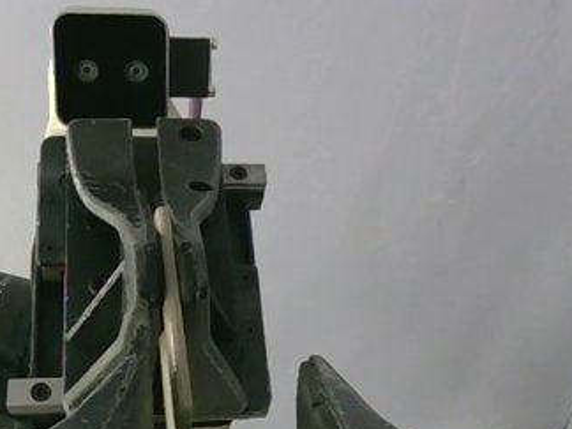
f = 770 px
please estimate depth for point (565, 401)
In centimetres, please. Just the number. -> 75.8
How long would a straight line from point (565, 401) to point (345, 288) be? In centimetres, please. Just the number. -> 25.1
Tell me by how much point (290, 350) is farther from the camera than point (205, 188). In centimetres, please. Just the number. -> 49.5
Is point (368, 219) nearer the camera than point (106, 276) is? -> No.
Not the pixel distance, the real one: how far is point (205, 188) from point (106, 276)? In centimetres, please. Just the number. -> 4.0
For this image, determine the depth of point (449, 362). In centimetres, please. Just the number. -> 74.2
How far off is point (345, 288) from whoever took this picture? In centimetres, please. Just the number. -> 72.2
